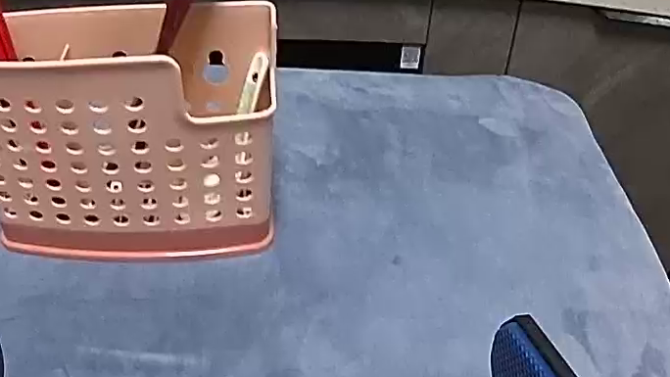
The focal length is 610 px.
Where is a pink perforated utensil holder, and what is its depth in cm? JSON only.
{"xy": [111, 149], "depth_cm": 33.2}
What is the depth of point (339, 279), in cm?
37.0
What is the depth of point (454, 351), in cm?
32.5
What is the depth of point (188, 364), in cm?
32.3
